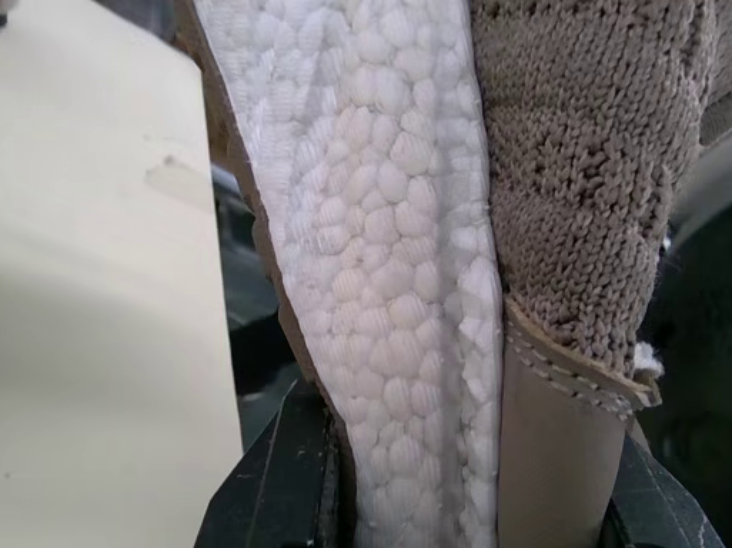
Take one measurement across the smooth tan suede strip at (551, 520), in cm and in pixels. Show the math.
Physical span ≈ 1.1 cm
Edges: (498, 517), (600, 523)
Span in the image = √((600 - 498)² + (523 - 517)²) = 102 px
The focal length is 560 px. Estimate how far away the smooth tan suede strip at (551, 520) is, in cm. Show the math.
Depth = focal length × physical span / span in the image = 560 × 1.1 / 102 = 6.0 cm
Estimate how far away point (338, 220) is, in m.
0.066
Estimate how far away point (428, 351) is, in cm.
6.1
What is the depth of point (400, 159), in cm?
6.3
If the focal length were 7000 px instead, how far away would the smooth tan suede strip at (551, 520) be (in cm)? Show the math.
Depth = focal length × physical span / span in the image = 7000 × 1.1 / 102 = 75.5 cm
